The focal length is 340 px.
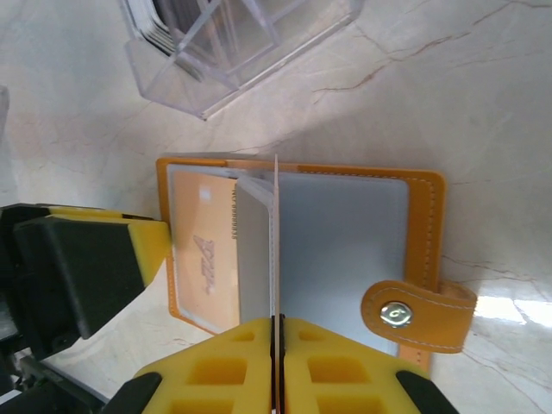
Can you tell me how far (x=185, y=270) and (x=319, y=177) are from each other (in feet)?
0.353

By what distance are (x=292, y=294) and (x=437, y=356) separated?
64mm

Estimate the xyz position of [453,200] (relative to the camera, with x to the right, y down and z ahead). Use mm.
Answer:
(64, -3, 119)

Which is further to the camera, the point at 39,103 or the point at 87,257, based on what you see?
the point at 39,103

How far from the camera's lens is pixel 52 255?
0.149 m

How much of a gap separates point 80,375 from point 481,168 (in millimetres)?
422

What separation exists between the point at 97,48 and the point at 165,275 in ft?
0.520

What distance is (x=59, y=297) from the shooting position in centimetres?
15.4

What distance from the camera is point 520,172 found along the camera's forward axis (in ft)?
0.350

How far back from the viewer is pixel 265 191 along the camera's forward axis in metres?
0.140

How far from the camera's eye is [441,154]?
0.389 ft

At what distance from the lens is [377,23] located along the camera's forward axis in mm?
122

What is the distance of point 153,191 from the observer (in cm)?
21.9

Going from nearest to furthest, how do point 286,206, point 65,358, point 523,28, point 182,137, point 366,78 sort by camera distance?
point 523,28 → point 366,78 → point 286,206 → point 182,137 → point 65,358

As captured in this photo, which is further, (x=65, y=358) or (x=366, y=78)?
(x=65, y=358)

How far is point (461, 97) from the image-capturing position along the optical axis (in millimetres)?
112

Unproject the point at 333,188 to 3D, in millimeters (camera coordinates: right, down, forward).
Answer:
(25, -8, 138)

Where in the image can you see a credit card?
[277,259]
